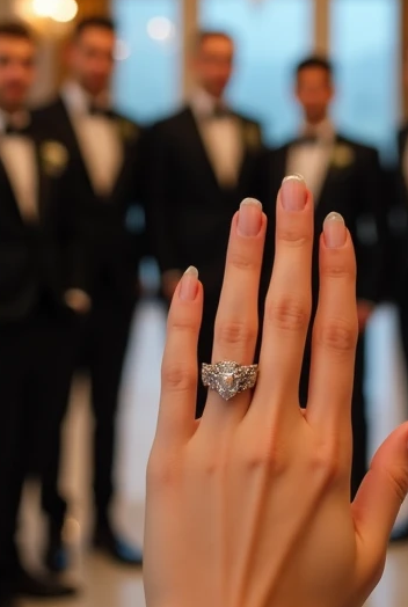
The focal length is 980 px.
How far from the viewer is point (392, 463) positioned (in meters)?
0.79

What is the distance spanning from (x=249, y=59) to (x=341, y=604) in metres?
8.12

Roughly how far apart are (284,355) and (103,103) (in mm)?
3296

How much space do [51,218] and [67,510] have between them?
1148mm

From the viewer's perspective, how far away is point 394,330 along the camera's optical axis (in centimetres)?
420

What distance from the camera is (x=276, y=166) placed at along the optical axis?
2.81 metres

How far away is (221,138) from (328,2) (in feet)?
16.8

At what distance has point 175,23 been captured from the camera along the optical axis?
27.5 ft

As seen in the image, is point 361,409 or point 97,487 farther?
point 97,487

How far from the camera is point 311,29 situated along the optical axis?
8.35m

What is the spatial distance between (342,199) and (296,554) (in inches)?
18.6

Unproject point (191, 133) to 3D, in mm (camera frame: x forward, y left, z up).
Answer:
(3580, 46, 628)

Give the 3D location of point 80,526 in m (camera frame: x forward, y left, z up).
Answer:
(3.92, 0.48, -0.86)

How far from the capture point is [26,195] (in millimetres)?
2975

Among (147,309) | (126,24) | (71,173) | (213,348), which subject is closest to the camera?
(213,348)

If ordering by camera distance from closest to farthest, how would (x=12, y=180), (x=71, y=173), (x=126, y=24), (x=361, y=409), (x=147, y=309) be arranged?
1. (x=361, y=409)
2. (x=12, y=180)
3. (x=71, y=173)
4. (x=147, y=309)
5. (x=126, y=24)

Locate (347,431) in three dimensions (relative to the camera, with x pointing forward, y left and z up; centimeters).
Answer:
(73, -11, -9)

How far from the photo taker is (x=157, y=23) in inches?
328

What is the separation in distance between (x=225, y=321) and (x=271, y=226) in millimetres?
91

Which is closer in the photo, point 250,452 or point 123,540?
point 250,452

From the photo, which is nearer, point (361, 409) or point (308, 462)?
point (308, 462)

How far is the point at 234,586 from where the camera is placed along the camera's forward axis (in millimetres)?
698

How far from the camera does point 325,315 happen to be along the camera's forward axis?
2.30 feet
